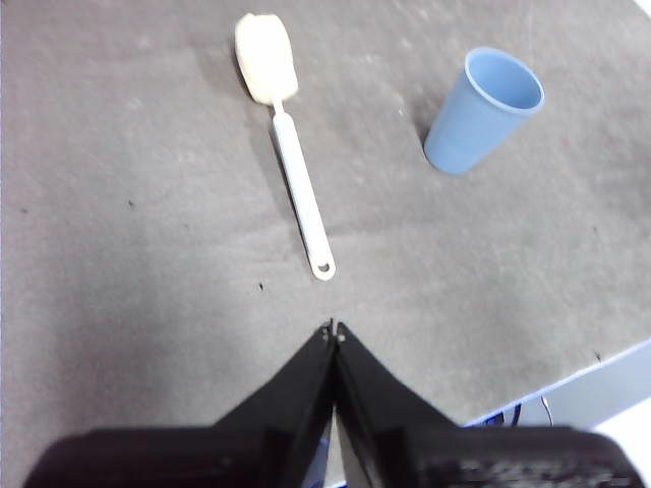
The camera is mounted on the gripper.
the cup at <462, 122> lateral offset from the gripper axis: Right 0.122 m.
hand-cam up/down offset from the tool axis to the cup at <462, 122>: Up 0.027 m.
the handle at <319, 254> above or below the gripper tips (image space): Above.
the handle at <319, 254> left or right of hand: Left.
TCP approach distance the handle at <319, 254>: 0.241 m.
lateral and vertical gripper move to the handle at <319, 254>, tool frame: Left 0.011 m and down 0.070 m.
